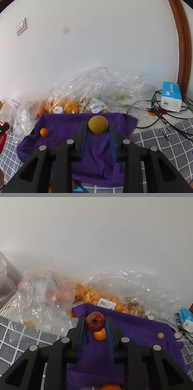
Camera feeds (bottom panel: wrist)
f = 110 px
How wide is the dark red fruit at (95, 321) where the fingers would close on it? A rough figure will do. Around 2 cm.
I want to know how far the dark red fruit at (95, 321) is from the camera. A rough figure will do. Around 11 cm.
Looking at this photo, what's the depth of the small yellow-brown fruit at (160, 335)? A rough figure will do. Around 28 cm.
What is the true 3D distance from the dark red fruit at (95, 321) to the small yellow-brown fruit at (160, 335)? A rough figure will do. Around 30 cm.
